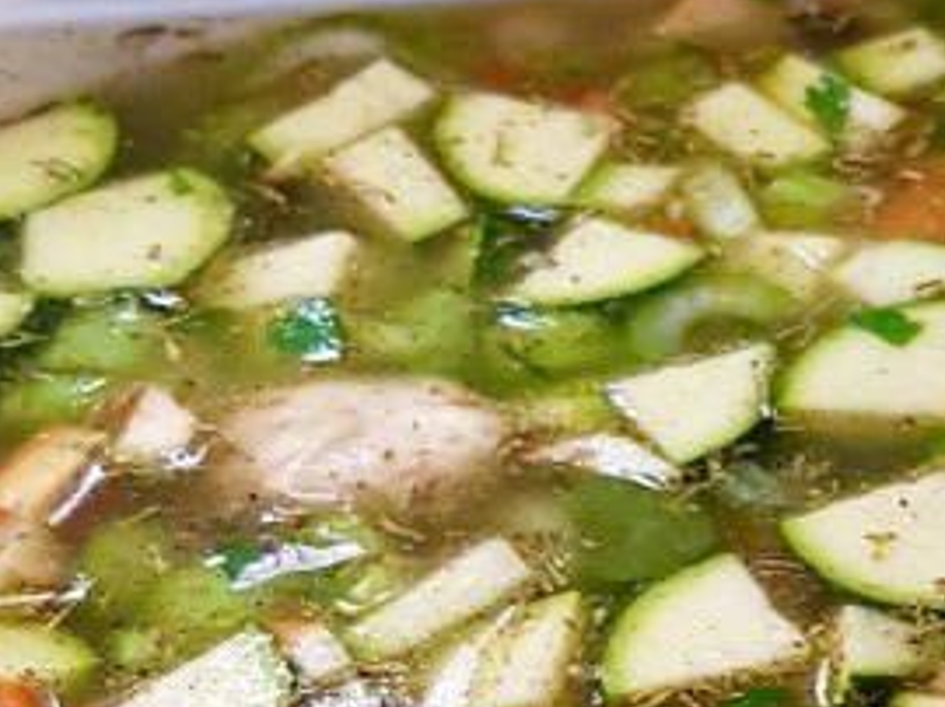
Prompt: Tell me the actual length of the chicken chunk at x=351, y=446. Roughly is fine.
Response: 4 centimeters, roughly.

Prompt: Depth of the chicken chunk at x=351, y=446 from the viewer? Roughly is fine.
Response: Around 48 centimeters.

